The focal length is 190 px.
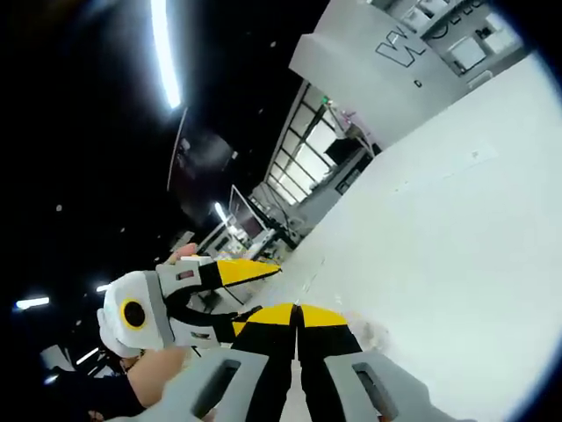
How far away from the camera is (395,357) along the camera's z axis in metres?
0.114

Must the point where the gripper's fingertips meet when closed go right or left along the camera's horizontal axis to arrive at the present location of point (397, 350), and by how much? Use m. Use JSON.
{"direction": "right", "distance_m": 0.088}

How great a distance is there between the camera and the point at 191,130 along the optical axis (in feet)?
2.078

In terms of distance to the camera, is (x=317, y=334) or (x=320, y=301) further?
(x=320, y=301)

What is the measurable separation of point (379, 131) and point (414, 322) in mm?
2706

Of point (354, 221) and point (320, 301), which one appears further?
point (354, 221)

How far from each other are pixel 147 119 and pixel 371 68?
2.832 m

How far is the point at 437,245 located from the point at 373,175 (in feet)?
2.147

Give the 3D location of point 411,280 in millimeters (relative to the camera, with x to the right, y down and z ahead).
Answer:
(144, 74, 181)

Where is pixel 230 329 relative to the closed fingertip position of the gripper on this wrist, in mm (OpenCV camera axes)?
(-71, 52, 22)

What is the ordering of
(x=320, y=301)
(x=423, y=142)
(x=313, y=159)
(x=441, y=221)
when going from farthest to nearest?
(x=313, y=159)
(x=423, y=142)
(x=320, y=301)
(x=441, y=221)

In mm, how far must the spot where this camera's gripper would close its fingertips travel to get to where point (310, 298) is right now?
248

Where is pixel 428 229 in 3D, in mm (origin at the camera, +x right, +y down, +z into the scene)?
(200, 17, 219)

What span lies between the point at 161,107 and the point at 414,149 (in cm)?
247.2

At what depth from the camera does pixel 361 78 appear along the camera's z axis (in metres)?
1.781

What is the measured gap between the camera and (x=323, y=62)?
1861 millimetres

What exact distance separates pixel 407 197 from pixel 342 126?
2416mm

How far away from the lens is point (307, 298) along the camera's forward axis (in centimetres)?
35.9

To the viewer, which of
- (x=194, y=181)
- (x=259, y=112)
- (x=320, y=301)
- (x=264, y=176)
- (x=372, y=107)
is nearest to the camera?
(x=320, y=301)

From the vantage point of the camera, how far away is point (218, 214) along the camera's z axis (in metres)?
5.458

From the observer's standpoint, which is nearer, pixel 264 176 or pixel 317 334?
pixel 317 334

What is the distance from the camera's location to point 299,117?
3.716m

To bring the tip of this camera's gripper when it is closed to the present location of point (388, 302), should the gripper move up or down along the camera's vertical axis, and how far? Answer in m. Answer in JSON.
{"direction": "down", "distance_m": 0.046}

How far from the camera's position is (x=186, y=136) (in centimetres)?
66.0

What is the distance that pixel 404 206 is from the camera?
33.3 cm

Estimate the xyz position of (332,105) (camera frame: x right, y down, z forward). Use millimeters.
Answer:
(605, -1690, 2363)

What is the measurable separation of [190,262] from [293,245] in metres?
0.797
